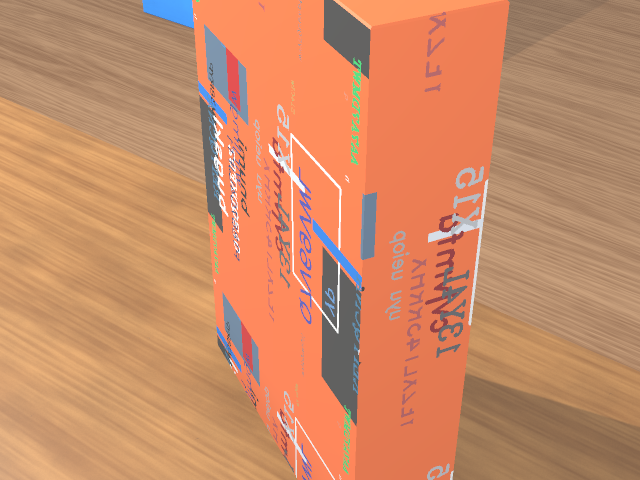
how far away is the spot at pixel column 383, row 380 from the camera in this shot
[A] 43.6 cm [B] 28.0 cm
A
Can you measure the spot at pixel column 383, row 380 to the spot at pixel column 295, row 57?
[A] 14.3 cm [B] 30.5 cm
A
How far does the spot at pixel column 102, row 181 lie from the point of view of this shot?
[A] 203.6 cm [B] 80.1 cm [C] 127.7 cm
B
